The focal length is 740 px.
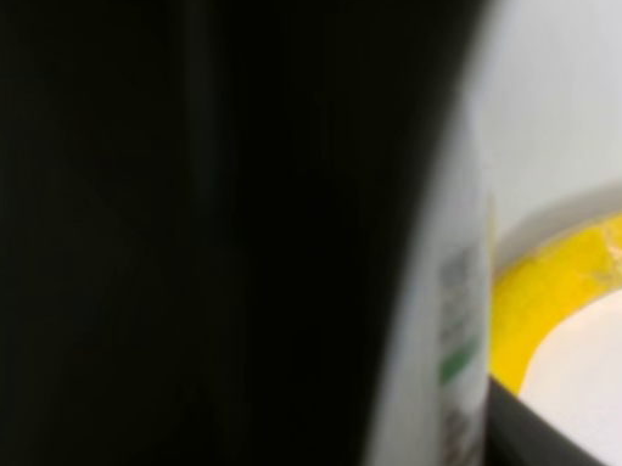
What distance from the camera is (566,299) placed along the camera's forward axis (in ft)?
0.939

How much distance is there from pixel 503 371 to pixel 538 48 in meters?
0.130

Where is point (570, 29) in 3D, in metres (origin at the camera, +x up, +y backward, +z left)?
(0.081, -0.303, -0.104)

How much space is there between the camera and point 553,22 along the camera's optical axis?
30.2cm

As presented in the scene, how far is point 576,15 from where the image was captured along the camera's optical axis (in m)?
0.302

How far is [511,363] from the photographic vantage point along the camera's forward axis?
28.7 centimetres

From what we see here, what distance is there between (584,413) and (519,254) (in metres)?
0.075

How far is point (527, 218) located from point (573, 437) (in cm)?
9.4

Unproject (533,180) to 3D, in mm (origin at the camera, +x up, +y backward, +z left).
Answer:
(22, -309, -92)

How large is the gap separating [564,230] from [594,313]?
0.145 ft

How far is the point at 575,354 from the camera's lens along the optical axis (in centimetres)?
31.9

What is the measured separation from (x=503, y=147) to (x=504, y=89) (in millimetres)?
23

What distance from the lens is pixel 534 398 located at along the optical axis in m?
0.316

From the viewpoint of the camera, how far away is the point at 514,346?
28.6 centimetres

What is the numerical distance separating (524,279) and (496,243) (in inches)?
0.97

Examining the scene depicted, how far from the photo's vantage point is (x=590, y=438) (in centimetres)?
31.4

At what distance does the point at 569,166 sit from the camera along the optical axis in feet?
1.017

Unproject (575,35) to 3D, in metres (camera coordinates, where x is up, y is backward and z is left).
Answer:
(0.079, -0.303, -0.106)
